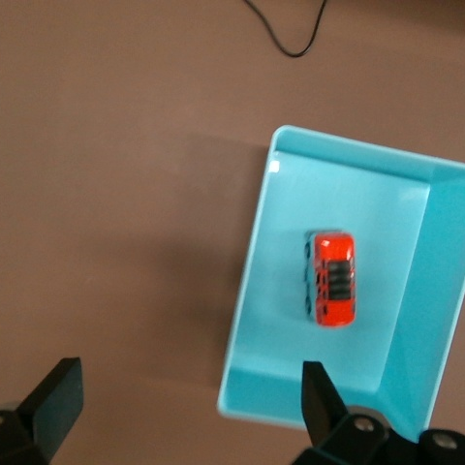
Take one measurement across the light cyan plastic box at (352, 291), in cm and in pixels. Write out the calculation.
Actual size ≈ 24.8 cm
Opposite edges: (245, 268), (458, 314)
Size in pixels = √((458 - 245)² + (314 - 268)²) = 218 px
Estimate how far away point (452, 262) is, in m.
0.42
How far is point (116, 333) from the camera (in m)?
0.50
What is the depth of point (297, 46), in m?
0.47
